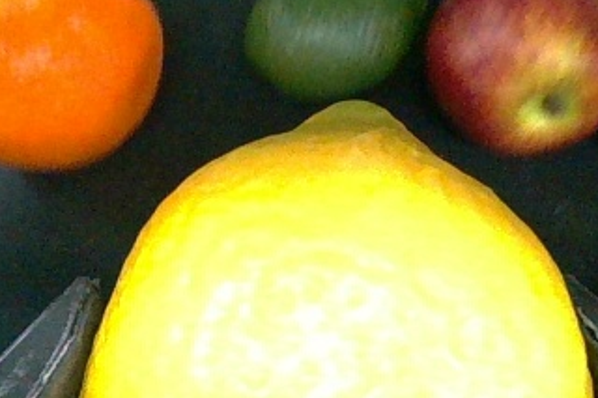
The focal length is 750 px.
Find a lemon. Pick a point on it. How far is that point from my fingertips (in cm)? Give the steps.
Where the fingertips would meet: at (312, 307), depth ≈ 10.0 cm
Lemon: at (339, 382), depth ≈ 6.6 cm
Forward = object depth - fingertip depth = 6.6 - 10.0 = -3.4 cm
Right of the fingertips ≈ 0.0 cm
Down from the fingertips ≈ -0.1 cm
Total distance = √(forward² + right² + down²) = √((-3.4)² + 0.0² + (-0.1)²) = 3.4 cm
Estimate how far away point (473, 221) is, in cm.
7.6
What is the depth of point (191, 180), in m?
0.084
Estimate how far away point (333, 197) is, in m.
0.075
